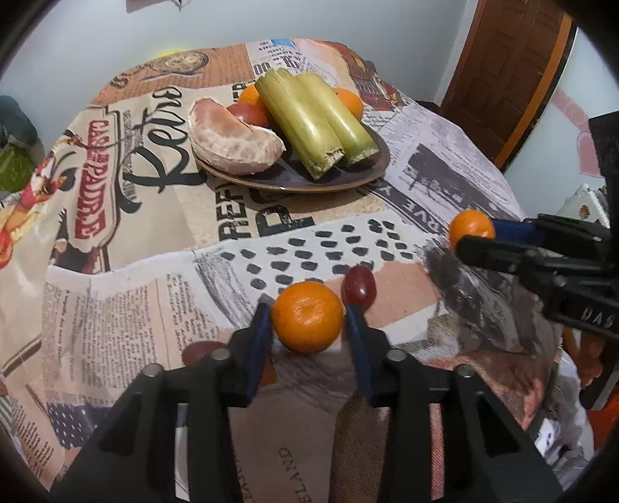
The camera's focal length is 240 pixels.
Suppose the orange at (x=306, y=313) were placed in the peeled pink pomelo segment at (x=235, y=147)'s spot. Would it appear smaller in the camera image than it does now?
yes
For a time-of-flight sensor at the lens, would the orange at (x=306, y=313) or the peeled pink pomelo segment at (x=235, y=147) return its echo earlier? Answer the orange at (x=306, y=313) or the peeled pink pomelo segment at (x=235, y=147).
the orange
